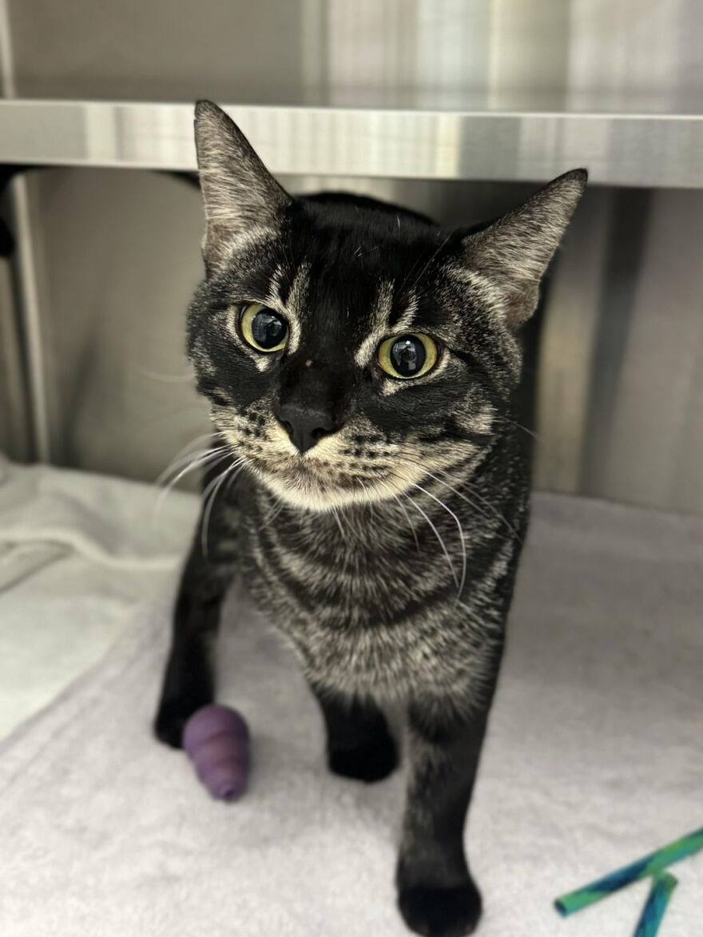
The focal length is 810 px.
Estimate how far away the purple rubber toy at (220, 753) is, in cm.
34.1
